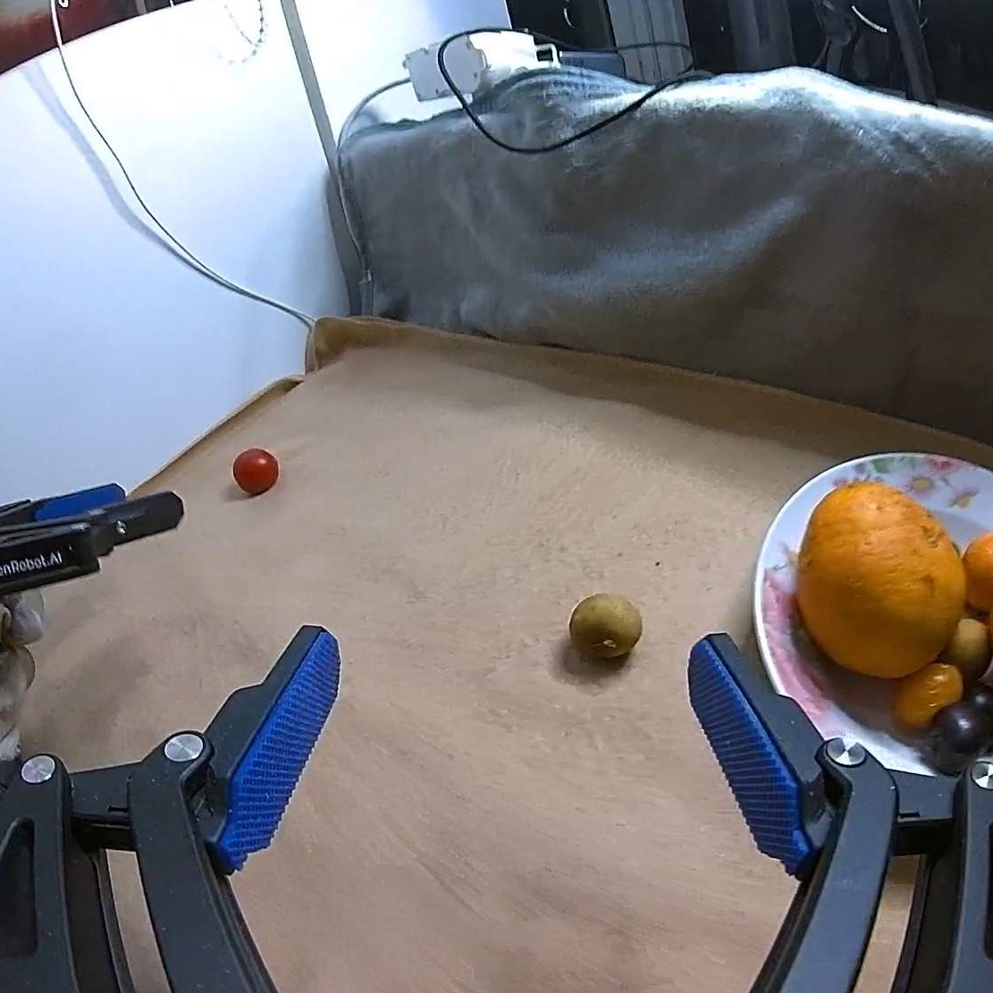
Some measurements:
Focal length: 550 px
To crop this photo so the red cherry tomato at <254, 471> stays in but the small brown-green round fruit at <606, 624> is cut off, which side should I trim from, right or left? right
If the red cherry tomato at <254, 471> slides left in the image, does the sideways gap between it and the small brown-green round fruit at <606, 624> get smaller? no
